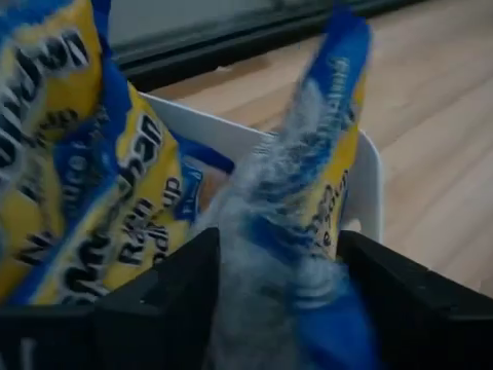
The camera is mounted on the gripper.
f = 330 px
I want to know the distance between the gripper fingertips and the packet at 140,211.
6.9 cm
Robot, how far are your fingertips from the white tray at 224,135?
9.2 cm
